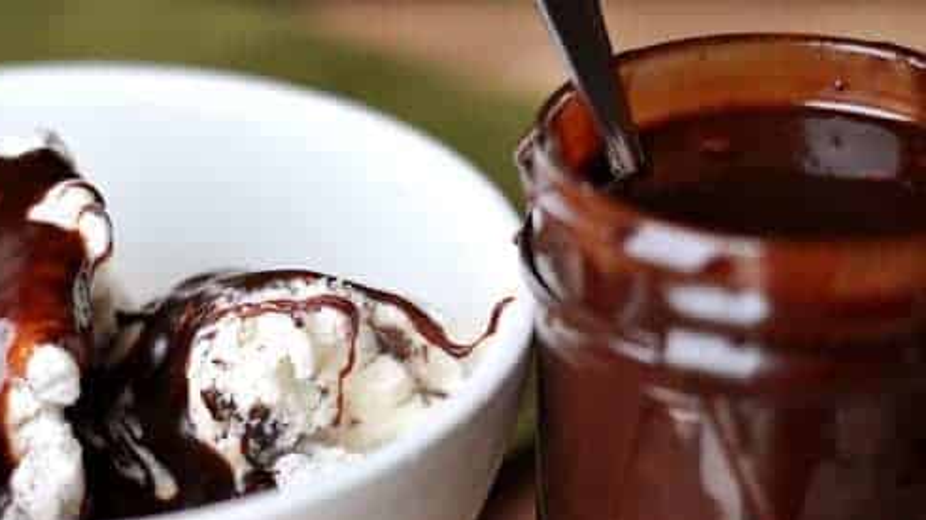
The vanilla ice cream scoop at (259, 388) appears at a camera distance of 15.3 inches.
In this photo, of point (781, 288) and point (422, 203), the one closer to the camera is point (781, 288).
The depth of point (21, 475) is 15.1 inches.
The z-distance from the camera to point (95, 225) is 15.6 inches.
